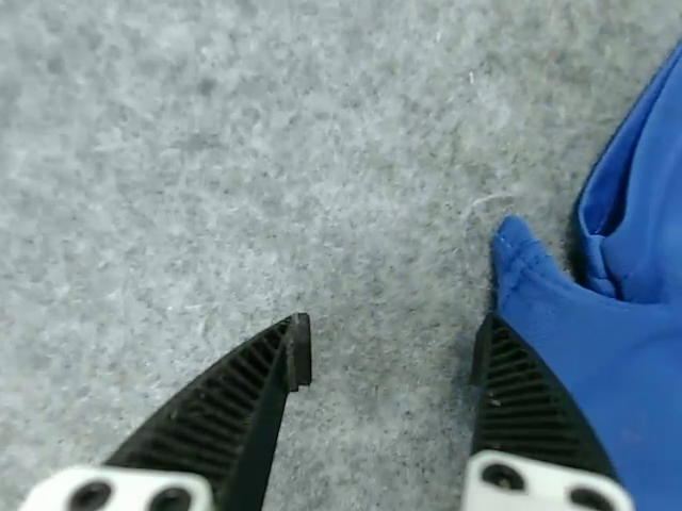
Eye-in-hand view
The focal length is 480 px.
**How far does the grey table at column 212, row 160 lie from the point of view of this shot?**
Somewhere near 12.7 cm.

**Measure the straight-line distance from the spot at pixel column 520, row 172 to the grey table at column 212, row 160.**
They're about 8.5 cm apart.

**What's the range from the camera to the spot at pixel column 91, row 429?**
Roughly 13.9 cm.

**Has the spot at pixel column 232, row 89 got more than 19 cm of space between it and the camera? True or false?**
False.

